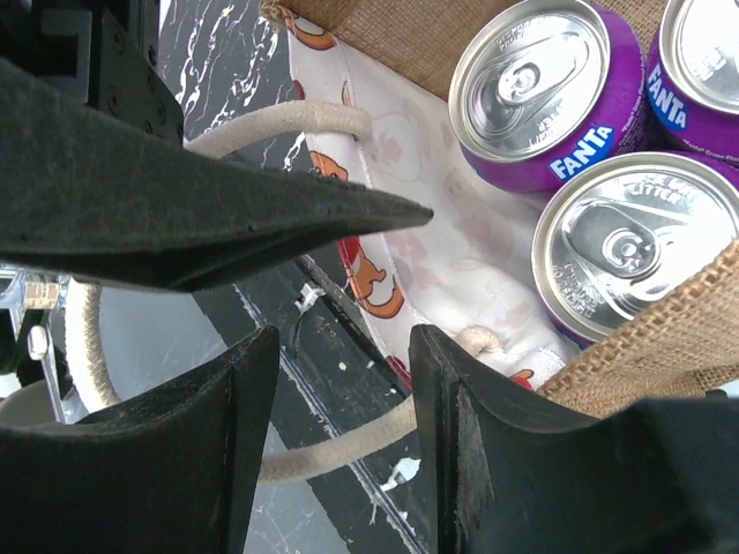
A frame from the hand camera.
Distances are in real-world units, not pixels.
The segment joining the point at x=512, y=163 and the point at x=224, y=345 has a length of thirty-eight centimetres.
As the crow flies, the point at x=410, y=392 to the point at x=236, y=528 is twenty-two centimetres.
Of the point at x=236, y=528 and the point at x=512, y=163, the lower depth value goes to the point at x=236, y=528.
